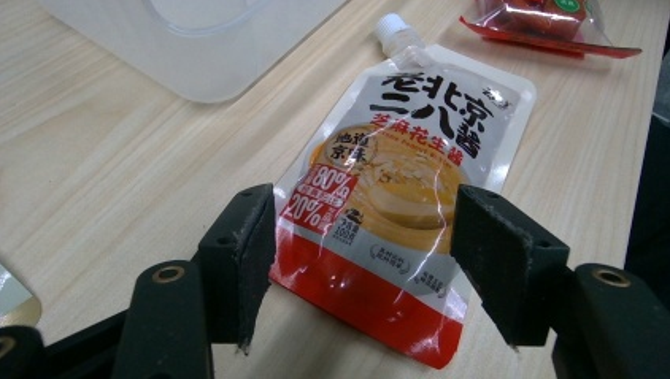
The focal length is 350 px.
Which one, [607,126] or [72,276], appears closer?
[72,276]

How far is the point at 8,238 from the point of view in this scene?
13.4 cm

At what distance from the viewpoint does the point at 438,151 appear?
157mm

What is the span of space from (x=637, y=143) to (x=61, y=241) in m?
0.297

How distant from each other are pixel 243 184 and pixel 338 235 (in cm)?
5.1

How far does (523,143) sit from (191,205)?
0.174 metres

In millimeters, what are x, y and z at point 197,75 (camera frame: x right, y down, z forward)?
(-59, -49, 147)

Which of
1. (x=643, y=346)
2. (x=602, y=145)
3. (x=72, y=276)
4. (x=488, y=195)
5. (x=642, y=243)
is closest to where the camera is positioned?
(x=643, y=346)

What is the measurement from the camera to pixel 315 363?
126mm

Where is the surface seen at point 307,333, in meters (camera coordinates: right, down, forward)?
(-0.011, 0.055, 0.130)

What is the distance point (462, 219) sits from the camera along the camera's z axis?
9.7cm

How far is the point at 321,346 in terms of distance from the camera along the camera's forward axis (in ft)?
0.422

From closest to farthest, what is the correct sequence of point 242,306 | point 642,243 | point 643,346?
point 643,346 < point 242,306 < point 642,243

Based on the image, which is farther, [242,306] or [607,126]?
[607,126]

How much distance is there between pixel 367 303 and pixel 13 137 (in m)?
0.172

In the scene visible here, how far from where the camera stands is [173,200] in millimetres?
149

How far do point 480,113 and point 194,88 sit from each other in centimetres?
13.9

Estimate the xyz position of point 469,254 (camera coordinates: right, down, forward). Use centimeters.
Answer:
(3.6, 1.8, 9.3)

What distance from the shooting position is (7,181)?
0.144m

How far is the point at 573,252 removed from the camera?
161 mm

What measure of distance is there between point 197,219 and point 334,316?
0.070m

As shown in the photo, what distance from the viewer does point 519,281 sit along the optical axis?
7.1 centimetres

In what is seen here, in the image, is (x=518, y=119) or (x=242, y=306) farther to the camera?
(x=518, y=119)
